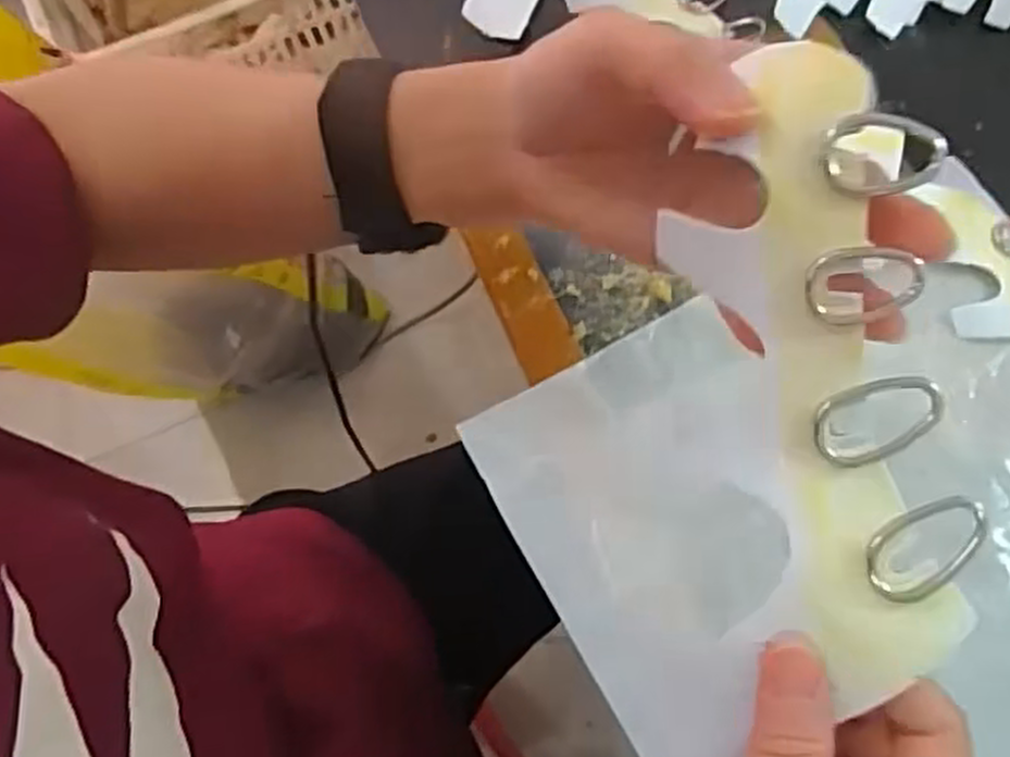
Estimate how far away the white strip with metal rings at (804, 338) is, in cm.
22.0
